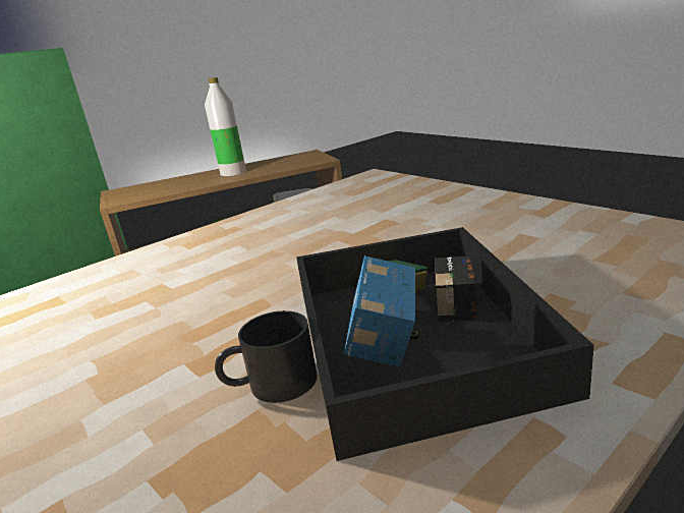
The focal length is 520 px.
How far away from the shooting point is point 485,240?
3.426ft

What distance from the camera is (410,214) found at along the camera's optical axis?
48.93 inches

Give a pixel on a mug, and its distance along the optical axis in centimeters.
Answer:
[275, 363], 64.4 centimeters

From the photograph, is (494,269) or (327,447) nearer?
(327,447)

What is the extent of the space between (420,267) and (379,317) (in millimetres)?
274

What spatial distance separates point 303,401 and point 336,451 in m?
0.115

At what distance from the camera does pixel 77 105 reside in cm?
184.0

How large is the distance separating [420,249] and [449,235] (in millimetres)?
57

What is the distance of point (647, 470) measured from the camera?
1.669 ft

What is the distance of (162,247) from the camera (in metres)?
1.244

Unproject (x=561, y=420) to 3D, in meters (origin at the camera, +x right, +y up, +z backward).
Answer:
(0.244, -0.183, -0.566)

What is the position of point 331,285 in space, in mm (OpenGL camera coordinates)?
(-18, -51, -918)

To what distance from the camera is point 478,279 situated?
86.2cm

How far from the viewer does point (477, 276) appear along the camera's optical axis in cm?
86.4

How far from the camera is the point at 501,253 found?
0.978m

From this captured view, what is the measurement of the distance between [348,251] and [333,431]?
1.314 feet

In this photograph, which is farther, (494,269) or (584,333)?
(494,269)

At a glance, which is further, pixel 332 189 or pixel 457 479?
pixel 332 189

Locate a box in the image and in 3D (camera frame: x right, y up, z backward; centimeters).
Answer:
(382, 311), at (4.6, -6.3, -58.9)
